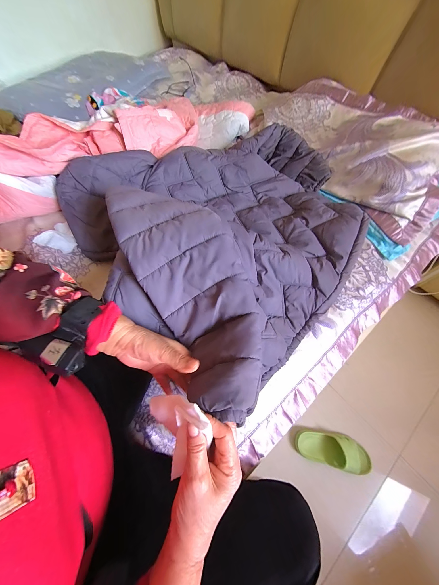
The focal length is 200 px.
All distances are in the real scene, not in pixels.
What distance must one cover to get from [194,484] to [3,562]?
0.454 ft

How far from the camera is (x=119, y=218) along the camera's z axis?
351mm

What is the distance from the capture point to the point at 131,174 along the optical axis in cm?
58.6

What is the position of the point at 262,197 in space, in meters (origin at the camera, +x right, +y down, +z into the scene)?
(0.132, -0.293, 0.616)

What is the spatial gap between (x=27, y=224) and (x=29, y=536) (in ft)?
2.331

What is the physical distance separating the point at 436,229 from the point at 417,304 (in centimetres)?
42.2

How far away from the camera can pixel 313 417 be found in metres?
0.753

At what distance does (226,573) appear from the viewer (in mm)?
296

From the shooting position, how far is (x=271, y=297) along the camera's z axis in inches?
17.18

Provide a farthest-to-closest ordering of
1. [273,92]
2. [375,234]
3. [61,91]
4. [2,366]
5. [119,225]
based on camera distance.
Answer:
[273,92] → [61,91] → [375,234] → [119,225] → [2,366]

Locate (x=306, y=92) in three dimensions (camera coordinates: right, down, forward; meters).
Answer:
(0.325, -0.743, 0.749)

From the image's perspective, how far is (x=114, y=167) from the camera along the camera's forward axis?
1.870ft

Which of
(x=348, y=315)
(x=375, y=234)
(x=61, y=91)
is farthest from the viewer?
(x=61, y=91)

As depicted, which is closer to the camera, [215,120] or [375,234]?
[375,234]

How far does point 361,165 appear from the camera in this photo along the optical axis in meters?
0.608

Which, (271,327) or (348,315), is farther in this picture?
(348,315)

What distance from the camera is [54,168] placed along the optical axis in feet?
1.821

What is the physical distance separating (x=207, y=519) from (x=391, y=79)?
118.8 cm

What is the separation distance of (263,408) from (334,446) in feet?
1.529

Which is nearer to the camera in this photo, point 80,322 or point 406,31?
point 80,322

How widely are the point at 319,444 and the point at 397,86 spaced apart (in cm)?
122.4

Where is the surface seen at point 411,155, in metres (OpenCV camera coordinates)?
(0.533, -0.382, 0.558)

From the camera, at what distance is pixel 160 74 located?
3.323 feet
